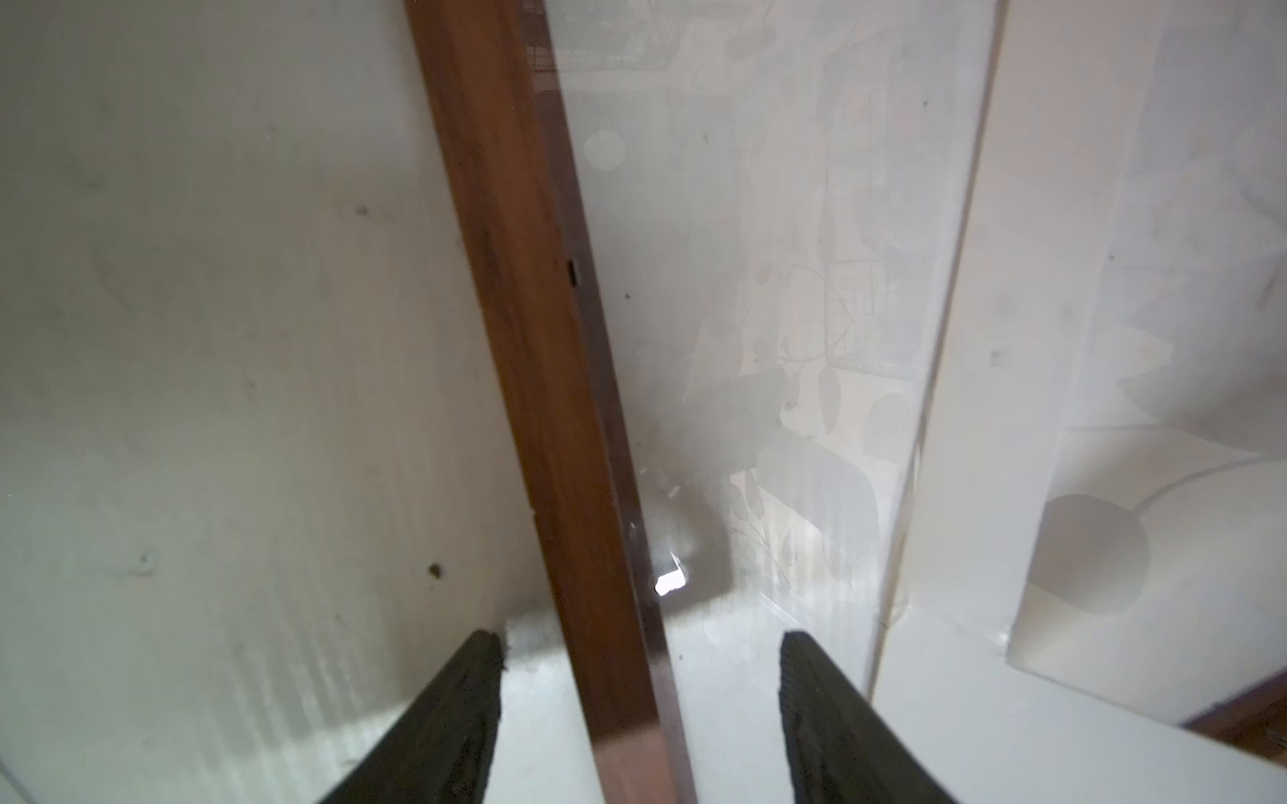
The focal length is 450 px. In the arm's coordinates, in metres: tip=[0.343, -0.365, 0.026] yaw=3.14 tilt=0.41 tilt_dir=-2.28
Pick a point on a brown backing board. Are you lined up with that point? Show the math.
Brown backing board: pixel (610, 595)
Where the gripper would land: (638, 660)
Offset right in the image ≈ -0.007 m
Offset up in the image ≈ 0.016 m
Image right, in the arm's axes = (cos(yaw), sin(yaw)) = (cos(3.14), sin(3.14)) = (-1.000, 0.002)
Image up, in the arm's axes = (-sin(yaw), cos(yaw)) = (-0.002, -1.000)
Move = offset right × image right + offset up × image up = -0.007 × (-1.000, 0.002) + 0.016 × (-0.002, -1.000) = (0.007, -0.016) m
Goal = tip + move = (0.343, -0.365) + (0.007, -0.016) = (0.350, -0.381) m
Distance to move = √(0.007² + (-0.016)²) = 0.017 m
Lined up (within 0.02 m)? 0.017 < 0.02, so yes
